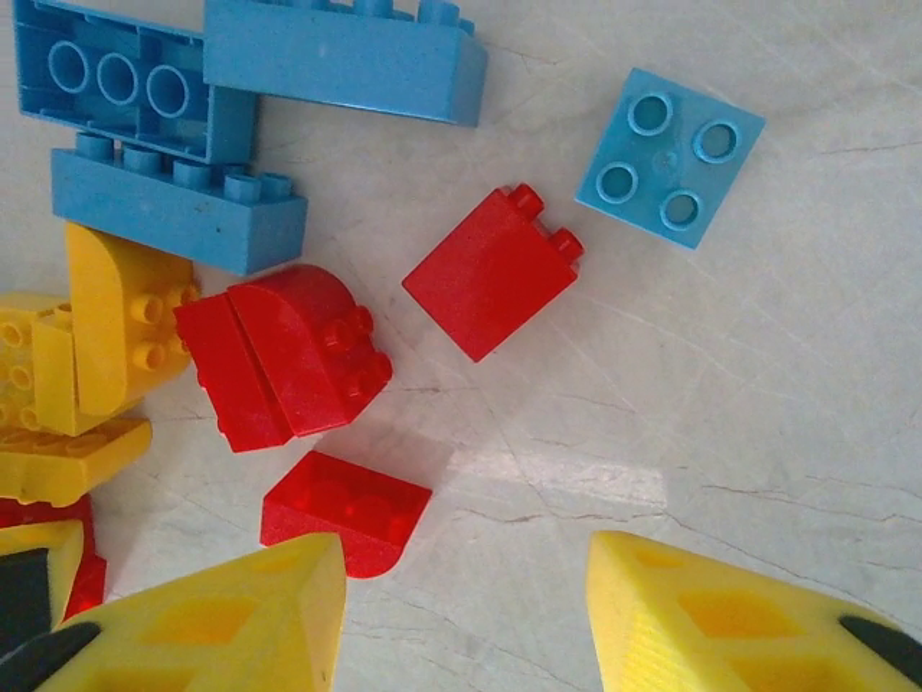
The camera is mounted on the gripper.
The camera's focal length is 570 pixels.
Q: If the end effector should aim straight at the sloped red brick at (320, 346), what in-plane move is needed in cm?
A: 3.9 to the left, 0.4 up
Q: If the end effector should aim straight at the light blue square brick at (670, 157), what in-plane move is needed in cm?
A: 4.7 to the right, 5.5 up
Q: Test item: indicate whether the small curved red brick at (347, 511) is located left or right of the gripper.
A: left
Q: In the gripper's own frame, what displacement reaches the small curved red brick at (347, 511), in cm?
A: 3.5 to the left, 5.3 down, 7.0 forward
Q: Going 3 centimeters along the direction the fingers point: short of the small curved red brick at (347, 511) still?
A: Yes
